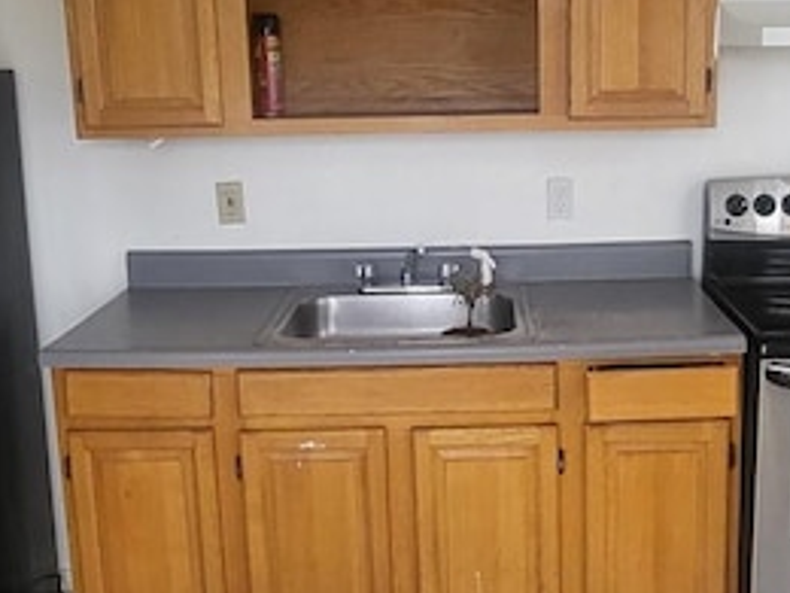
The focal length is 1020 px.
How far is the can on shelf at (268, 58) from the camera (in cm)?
259.2
